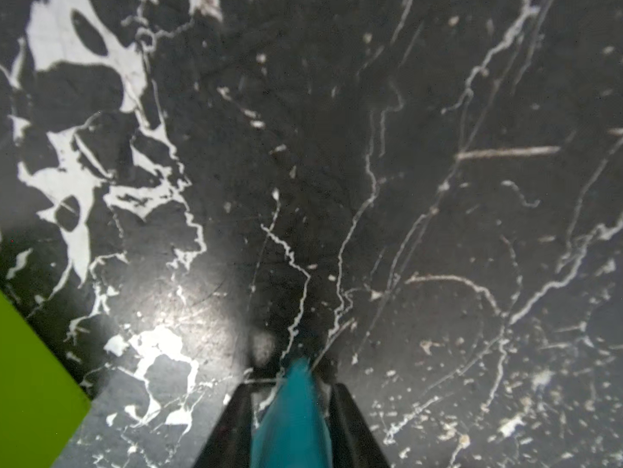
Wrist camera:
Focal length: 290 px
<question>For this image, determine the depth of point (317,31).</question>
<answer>7.0 cm</answer>
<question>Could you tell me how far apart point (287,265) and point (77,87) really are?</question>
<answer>7.0 cm</answer>
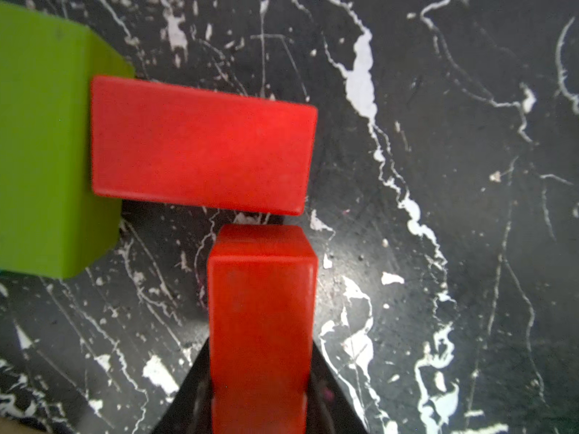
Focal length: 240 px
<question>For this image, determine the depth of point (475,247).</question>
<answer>12.0 cm</answer>
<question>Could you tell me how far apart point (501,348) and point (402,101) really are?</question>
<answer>12.6 cm</answer>
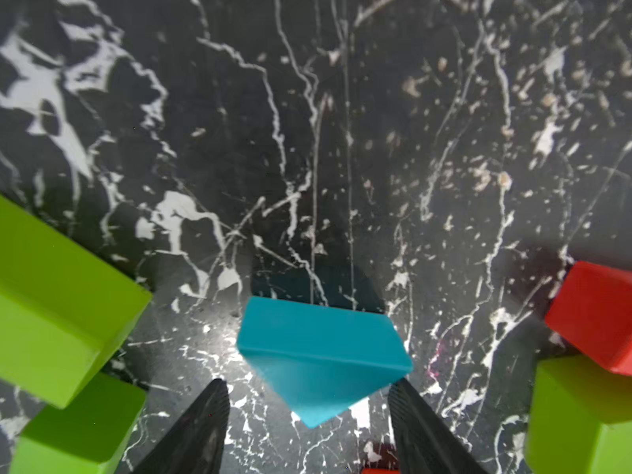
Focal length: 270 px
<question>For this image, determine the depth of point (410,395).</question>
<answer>8.2 cm</answer>
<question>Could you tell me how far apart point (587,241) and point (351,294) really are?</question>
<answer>9.7 cm</answer>
